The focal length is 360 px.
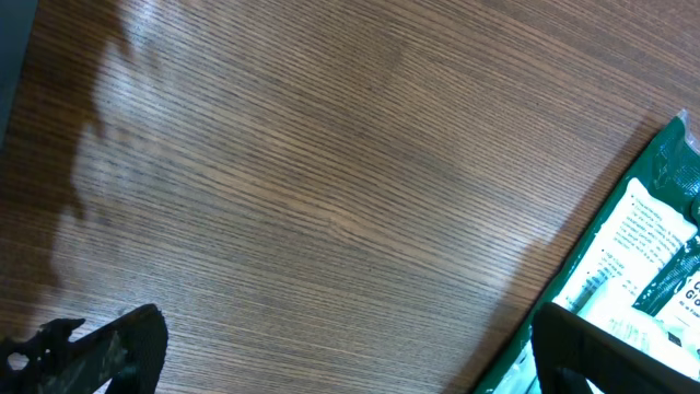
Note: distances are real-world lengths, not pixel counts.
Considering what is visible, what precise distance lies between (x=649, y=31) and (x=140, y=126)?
10.57 inches

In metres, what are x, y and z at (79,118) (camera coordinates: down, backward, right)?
(-0.034, -0.149, -0.115)

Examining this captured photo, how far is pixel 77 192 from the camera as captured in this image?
15.2 centimetres

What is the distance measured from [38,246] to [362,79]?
6.37 inches

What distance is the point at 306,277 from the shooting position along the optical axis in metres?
0.177

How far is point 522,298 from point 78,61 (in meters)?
0.248

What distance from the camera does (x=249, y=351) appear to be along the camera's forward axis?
177mm

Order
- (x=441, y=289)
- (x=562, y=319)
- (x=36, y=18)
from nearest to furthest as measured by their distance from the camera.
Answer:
(x=562, y=319), (x=36, y=18), (x=441, y=289)

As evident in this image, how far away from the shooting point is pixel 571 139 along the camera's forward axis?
0.642ft

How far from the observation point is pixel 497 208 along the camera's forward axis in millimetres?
193

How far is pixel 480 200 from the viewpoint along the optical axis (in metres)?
0.190

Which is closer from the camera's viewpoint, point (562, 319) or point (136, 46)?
point (562, 319)

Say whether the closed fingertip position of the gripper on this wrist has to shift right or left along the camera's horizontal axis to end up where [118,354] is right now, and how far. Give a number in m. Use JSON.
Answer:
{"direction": "left", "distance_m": 0.049}

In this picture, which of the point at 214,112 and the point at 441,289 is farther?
the point at 441,289

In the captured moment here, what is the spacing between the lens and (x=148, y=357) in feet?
0.285

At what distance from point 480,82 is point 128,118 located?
0.167 m

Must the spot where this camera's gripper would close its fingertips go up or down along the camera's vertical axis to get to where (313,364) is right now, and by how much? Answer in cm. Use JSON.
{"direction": "down", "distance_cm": 5.3}

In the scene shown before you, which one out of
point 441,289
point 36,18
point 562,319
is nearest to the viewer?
point 562,319

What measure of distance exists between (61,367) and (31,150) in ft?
0.418

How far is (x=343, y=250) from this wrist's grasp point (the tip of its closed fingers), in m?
0.084

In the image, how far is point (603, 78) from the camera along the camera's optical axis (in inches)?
7.65

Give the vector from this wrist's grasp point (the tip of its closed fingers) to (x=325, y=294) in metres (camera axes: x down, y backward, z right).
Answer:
(0.015, -0.085, -0.012)

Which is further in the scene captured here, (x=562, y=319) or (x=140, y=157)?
(x=140, y=157)

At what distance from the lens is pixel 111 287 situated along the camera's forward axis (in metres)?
0.160

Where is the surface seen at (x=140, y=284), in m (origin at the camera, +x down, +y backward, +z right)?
(0.040, -0.163, -0.097)

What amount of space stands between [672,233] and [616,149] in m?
0.058

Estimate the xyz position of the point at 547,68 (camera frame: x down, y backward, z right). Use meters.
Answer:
(-0.069, -0.187, 0.104)
